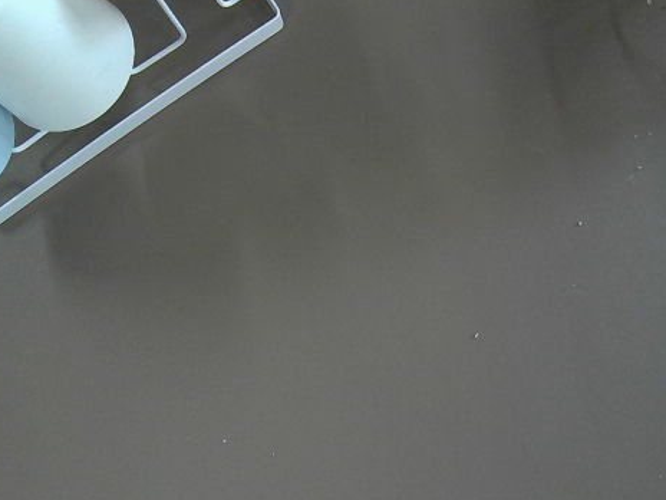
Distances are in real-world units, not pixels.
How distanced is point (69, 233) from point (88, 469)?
14.6cm

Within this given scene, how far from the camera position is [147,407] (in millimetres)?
404

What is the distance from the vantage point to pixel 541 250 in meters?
0.396

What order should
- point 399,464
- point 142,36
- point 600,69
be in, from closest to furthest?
point 399,464 → point 600,69 → point 142,36

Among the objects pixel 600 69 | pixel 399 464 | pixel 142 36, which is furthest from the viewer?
pixel 142 36

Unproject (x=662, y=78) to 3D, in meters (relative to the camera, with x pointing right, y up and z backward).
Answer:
(0.199, 0.104, -0.406)

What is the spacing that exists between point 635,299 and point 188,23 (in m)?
0.324

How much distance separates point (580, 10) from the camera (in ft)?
1.367

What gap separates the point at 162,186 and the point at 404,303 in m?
0.168

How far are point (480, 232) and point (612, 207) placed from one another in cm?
7.9

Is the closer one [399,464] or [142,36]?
[399,464]

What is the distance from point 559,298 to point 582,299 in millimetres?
13

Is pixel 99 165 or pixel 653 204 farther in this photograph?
pixel 99 165

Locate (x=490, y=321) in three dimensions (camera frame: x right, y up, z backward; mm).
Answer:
(93, -42, -393)

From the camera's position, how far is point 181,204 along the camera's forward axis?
1.383ft

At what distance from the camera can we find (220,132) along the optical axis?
42.6cm

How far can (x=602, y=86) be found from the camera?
40.8 cm

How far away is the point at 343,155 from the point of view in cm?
41.7

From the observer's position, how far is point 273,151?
42.1cm

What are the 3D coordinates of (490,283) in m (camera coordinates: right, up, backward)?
(0.094, -0.020, -0.396)

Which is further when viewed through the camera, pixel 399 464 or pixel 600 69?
pixel 600 69

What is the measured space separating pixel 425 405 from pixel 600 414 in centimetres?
10.1

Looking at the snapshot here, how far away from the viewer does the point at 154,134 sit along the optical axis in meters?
0.430
